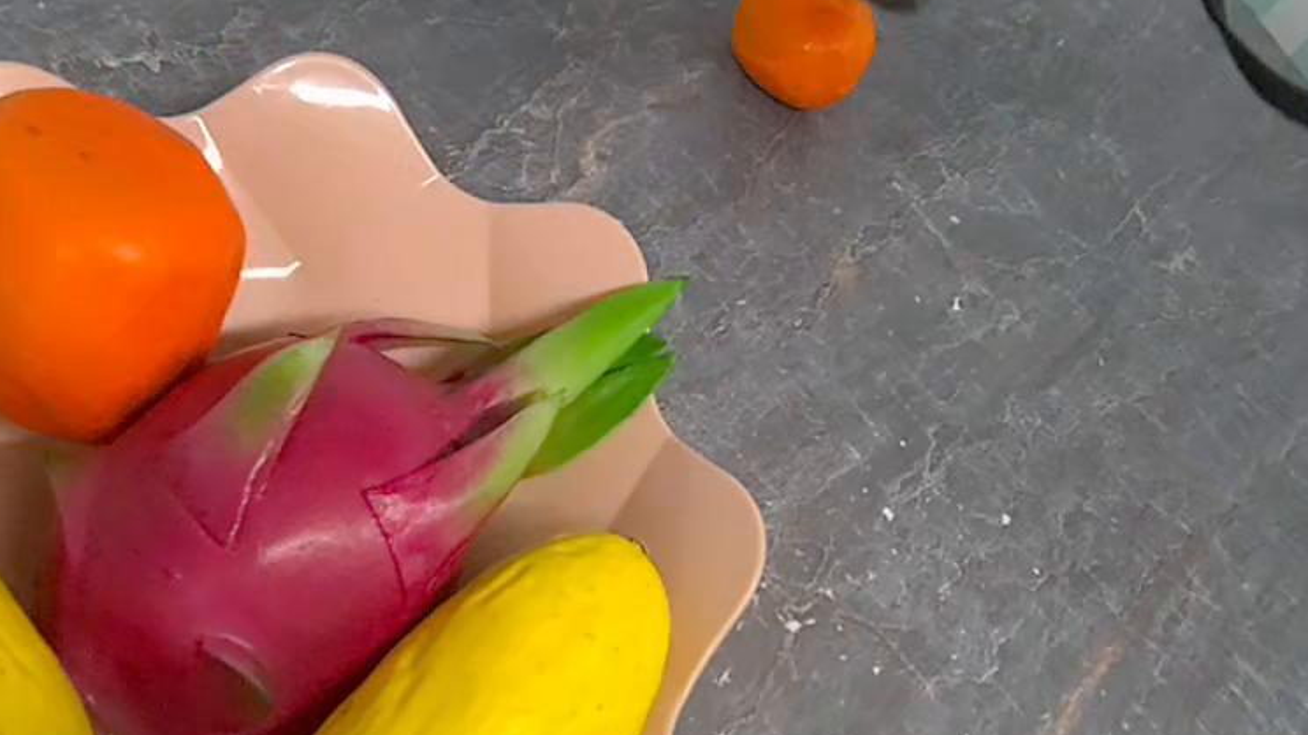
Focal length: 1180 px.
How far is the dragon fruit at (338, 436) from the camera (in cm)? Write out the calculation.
Real size ≈ 6.4 cm
Opposite edges: (272, 343), (447, 588)
Apparent size = √((447 - 272)² + (588 - 343)²) = 301 px
Distance from the camera = focal length × real size / apparent size = 1180 × 6.4 / 301 = 25.1 cm
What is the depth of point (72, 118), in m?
0.278
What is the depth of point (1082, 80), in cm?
62.4
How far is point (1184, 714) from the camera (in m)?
0.431
